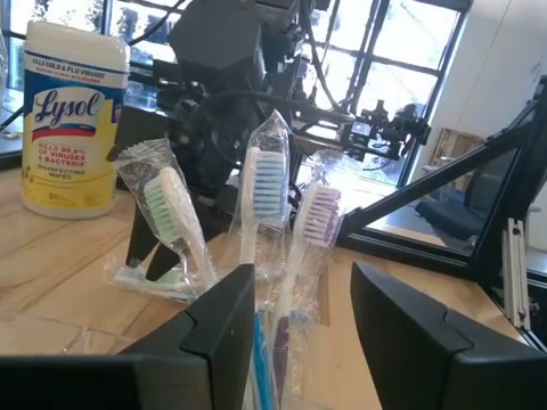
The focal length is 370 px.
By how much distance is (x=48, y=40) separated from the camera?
1.240 feet

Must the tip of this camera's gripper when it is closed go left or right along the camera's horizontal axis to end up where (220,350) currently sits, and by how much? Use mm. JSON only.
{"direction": "left", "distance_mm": 19}

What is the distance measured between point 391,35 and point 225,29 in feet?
15.115

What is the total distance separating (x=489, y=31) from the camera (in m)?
3.983

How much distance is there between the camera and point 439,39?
4175 millimetres

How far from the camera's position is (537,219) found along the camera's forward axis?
376.6cm

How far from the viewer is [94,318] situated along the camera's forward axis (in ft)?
0.956

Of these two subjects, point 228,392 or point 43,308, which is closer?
point 228,392

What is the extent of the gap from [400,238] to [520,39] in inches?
178.17

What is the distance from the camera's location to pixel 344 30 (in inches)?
165.92

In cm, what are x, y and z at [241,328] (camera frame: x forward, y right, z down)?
(7.9, -0.7, 2.7)

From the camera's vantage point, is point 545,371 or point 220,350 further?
point 220,350

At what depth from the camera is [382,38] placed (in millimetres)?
4275

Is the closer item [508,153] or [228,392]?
[228,392]

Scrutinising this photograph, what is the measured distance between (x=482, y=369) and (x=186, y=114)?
26.2 cm

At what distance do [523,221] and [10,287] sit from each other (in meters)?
0.609

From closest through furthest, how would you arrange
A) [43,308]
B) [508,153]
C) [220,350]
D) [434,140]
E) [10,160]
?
1. [220,350]
2. [43,308]
3. [508,153]
4. [10,160]
5. [434,140]

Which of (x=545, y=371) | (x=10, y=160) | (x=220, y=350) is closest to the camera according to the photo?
(x=545, y=371)

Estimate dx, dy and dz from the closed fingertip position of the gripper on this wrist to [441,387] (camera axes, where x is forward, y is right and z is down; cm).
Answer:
(-4.8, 1.8, 1.1)

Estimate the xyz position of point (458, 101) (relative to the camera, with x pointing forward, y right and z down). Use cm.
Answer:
(422.6, 212.8, -118.5)

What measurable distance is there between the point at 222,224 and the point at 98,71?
9.33 inches

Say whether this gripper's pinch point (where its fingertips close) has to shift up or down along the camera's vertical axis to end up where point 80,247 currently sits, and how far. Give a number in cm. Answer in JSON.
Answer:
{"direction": "down", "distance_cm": 2.5}

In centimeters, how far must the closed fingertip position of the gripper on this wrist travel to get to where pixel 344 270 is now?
39.1

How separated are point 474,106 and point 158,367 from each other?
16.080 ft

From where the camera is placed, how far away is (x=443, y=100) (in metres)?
4.258

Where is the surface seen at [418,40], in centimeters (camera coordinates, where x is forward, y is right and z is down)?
(421.8, 166.5, -188.6)

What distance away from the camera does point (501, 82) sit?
13.361 ft
